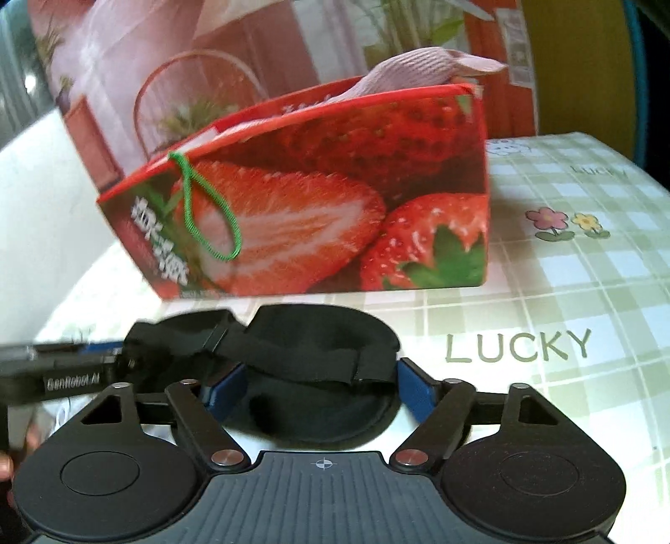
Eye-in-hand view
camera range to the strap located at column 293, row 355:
178mm
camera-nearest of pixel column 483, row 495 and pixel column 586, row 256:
pixel column 483, row 495
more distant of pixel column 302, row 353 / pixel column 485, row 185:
pixel column 302, row 353
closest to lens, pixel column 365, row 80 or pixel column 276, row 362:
pixel column 276, row 362
